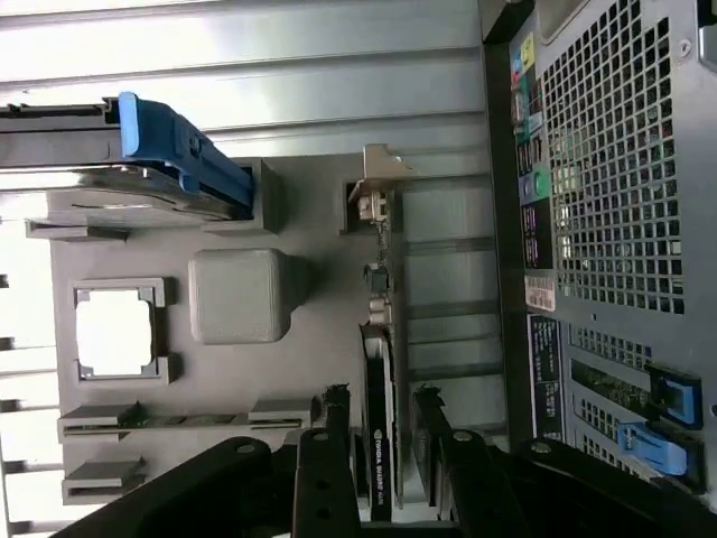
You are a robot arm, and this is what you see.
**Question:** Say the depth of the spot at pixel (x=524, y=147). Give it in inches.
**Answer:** 9.7 inches

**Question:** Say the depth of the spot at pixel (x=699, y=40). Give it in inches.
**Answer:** 4.8 inches

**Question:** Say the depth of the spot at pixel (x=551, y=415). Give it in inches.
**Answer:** 10.4 inches

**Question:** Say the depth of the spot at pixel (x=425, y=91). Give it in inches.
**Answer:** 10.8 inches

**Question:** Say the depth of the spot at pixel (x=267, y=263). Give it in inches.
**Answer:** 5.2 inches

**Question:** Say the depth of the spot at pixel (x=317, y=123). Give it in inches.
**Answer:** 10.8 inches

